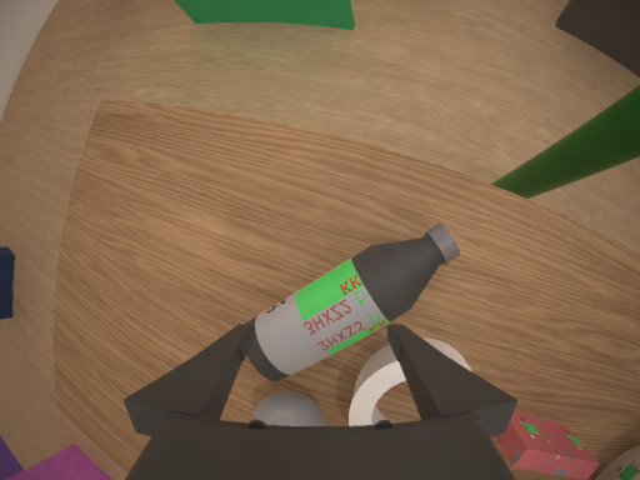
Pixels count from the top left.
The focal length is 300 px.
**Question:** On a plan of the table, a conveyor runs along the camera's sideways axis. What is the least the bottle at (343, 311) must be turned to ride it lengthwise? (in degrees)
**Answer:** 32 deg

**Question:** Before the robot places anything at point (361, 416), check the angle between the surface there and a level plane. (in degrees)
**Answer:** 0 deg

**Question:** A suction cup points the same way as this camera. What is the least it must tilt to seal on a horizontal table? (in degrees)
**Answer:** 12 deg

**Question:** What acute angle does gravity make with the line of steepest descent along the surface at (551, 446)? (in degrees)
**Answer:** 0 deg

